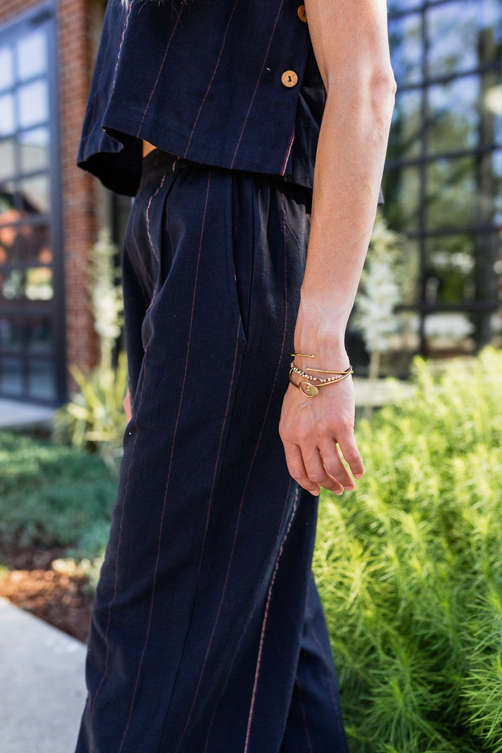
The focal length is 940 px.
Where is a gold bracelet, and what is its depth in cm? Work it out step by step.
Pixel: (312, 387)
Endpoints: (294, 386), (353, 373)
Size in pixels = √((353 − 294)² + (386 − 373)²) = 60 px
True size ≈ 6.2 cm
Distance = focal length × true size / size in pixels = 940 × 6.2 / 60 = 97.1 cm
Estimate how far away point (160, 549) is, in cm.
103.1
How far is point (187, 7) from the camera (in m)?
1.026
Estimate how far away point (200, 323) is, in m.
1.008
